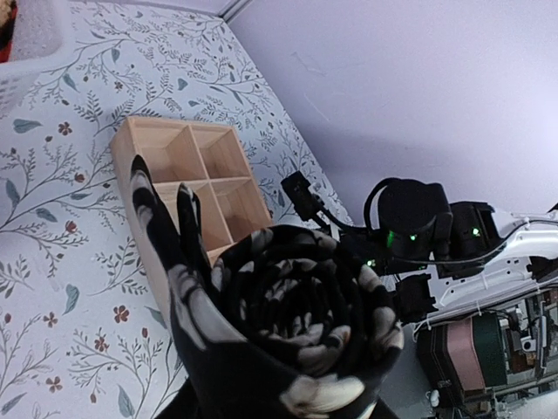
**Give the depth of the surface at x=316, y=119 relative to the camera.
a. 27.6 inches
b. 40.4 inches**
a. 27.6 inches

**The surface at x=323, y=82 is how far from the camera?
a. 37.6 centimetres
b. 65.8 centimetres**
b. 65.8 centimetres

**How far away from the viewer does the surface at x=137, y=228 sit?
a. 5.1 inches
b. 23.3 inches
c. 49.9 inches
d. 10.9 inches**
d. 10.9 inches

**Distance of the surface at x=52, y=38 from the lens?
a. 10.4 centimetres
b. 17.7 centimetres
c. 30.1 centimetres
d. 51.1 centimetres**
b. 17.7 centimetres

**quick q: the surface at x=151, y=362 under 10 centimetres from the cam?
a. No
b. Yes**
a. No

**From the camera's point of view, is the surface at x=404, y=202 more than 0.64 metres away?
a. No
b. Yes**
a. No

